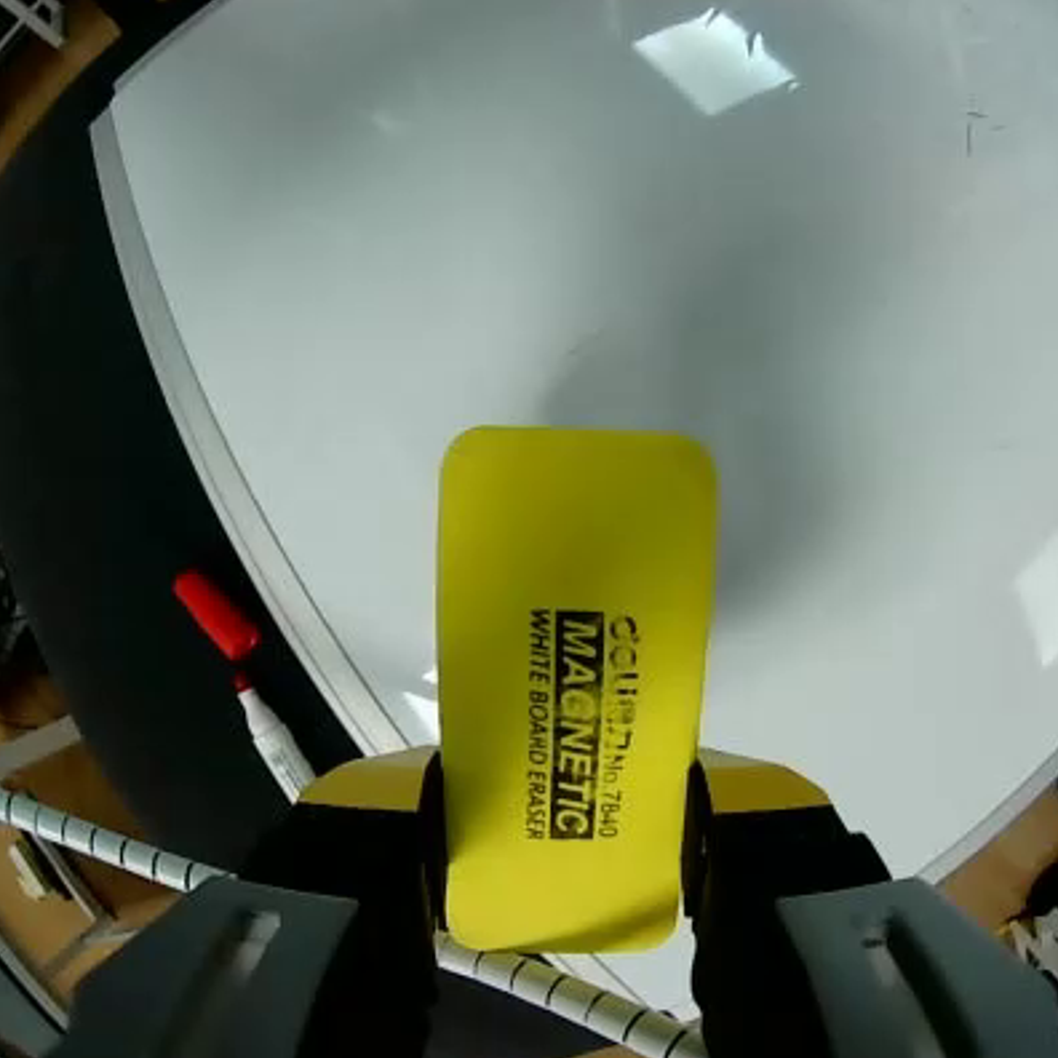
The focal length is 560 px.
**Question:** Exceeds 4 in in width: the yellow rectangular whiteboard eraser at [575, 663]?
**Answer:** No

**Question:** Which one is farther, camera-wise: the yellow rectangular whiteboard eraser at [575, 663] or the red-capped marker at [233, 639]? Reply in plain English.
**Answer:** Measured from the camera, the farther of the yellow rectangular whiteboard eraser at [575, 663] and the red-capped marker at [233, 639] is the red-capped marker.

